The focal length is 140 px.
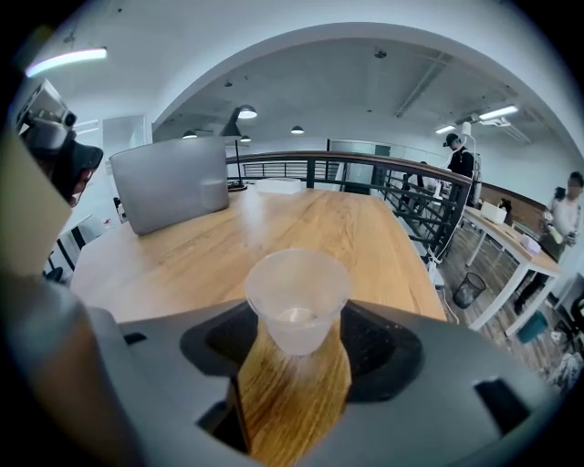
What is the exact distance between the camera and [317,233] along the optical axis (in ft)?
0.95

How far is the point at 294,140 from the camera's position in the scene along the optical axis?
533.6 cm

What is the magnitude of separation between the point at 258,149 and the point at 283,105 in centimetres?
225.1

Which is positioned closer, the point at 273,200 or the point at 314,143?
the point at 273,200

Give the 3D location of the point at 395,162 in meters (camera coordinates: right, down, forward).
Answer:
(0.687, -0.490, 0.790)

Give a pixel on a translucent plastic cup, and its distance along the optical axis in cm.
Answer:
[297, 306], 11.3 cm

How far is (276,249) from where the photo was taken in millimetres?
238

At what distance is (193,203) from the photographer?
13.93 inches

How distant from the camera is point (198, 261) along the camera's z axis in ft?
0.67

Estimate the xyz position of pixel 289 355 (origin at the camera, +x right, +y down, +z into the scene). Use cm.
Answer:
(-0.7, 10.1, 9.0)

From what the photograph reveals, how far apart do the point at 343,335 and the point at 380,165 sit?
110.9cm

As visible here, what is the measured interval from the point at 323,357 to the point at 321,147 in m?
6.79

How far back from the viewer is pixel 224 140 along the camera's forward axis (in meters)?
0.34

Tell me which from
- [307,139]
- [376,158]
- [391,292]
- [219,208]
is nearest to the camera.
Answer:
[391,292]

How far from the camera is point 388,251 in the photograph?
23.3 centimetres

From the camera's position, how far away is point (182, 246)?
0.778 feet

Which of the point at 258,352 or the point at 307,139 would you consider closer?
the point at 258,352

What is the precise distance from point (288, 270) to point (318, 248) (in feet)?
0.47
